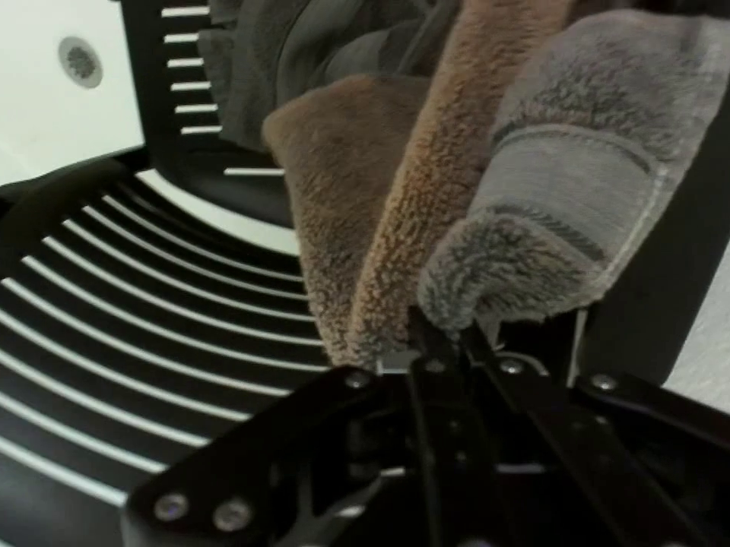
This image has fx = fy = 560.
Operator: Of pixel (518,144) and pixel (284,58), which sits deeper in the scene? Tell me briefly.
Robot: That would be pixel (284,58).
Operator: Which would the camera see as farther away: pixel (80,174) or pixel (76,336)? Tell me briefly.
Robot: Pixel (80,174) is more distant.
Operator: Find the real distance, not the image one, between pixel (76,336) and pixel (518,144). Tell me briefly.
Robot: ~37.9 cm
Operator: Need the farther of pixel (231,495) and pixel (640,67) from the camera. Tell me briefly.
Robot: Pixel (640,67).
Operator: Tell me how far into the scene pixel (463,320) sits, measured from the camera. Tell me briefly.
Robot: It's 15.4 cm away.
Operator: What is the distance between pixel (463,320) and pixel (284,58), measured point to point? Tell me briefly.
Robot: My estimate is 46.6 cm.
